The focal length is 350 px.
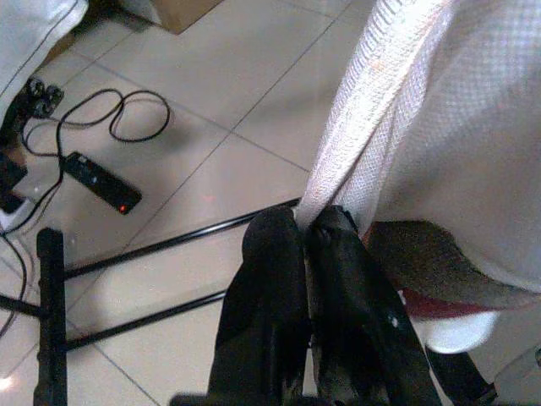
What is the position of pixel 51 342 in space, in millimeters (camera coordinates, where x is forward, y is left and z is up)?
(667, 435, -271)

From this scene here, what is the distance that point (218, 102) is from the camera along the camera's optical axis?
958 mm

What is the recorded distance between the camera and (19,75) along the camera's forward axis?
404 mm

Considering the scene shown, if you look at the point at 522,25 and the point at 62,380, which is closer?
the point at 522,25

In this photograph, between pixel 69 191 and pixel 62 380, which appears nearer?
pixel 62 380

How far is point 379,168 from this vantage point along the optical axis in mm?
75

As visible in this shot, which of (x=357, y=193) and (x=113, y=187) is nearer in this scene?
(x=357, y=193)

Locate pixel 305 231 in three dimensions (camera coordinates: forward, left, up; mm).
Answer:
(81, -8, -7)

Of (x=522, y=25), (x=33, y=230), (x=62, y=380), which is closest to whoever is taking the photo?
(x=522, y=25)

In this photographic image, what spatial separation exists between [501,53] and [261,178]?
782 mm

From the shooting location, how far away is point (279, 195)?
81.7 centimetres

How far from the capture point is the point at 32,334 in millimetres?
715

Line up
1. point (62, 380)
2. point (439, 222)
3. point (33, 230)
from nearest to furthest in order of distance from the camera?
point (439, 222) < point (62, 380) < point (33, 230)

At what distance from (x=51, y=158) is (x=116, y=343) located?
522mm

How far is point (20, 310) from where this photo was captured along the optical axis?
629 mm

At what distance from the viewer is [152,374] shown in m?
0.672

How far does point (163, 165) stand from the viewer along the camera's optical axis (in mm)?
877

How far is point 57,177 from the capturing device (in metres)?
0.872

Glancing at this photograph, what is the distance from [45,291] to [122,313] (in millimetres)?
167

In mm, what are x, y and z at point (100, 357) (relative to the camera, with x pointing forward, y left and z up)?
(689, 350, -310)

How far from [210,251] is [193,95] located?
1.547 feet

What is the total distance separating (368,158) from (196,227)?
2.462 feet

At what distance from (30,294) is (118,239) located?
0.683 feet
